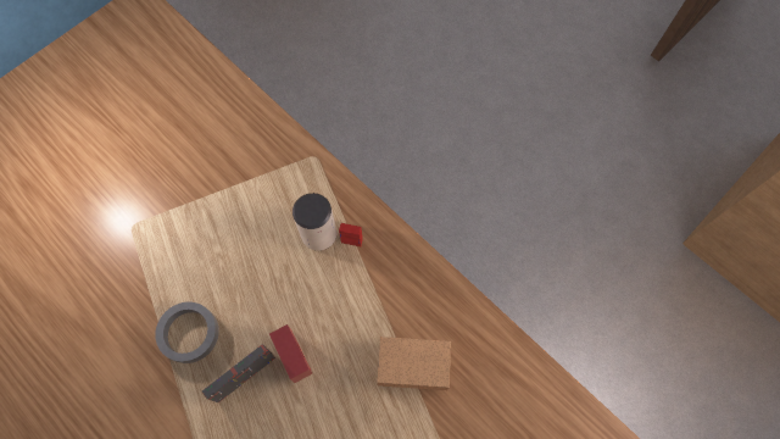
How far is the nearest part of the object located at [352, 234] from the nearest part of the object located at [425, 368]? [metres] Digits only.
0.18

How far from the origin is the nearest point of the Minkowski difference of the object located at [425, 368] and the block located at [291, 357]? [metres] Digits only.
0.11

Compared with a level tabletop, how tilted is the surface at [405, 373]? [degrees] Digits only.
0

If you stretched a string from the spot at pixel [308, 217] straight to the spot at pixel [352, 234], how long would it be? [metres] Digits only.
0.09

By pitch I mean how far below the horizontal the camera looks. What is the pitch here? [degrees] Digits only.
69

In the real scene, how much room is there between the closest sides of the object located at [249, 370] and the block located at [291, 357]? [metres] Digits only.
0.01

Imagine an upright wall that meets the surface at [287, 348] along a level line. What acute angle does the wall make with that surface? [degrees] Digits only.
90

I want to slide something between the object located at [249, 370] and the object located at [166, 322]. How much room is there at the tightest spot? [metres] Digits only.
0.06

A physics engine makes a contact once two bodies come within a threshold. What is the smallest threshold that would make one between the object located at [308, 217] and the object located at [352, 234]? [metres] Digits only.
0.01

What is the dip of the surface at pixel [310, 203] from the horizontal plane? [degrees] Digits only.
0

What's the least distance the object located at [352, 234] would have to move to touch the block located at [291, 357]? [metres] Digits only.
0.18

